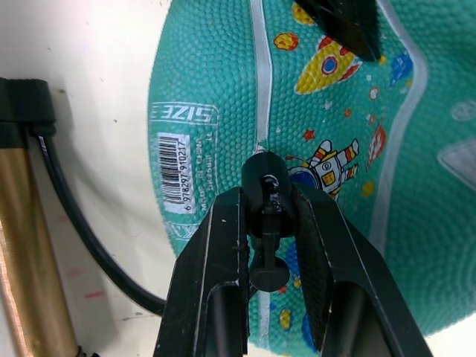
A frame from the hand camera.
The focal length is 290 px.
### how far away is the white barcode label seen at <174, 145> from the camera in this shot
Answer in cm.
11.4cm

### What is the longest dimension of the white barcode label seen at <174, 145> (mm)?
32mm

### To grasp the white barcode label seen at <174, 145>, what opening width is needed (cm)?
1.3cm

